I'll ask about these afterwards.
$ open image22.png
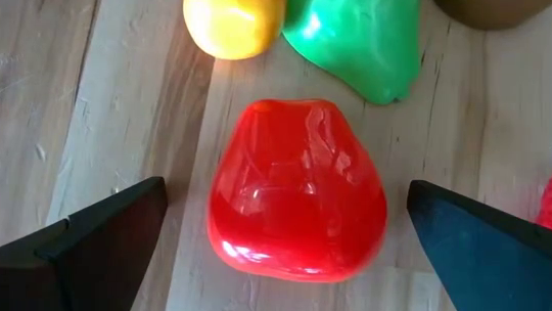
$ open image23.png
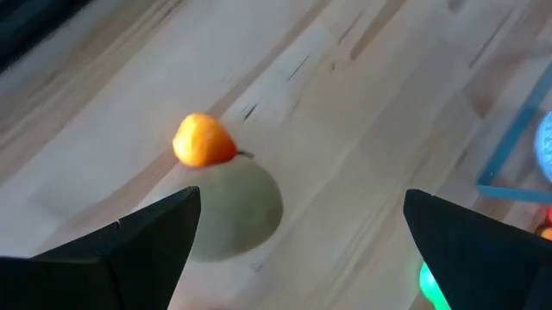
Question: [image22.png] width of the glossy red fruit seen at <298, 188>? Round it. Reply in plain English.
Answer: 5 cm or so.

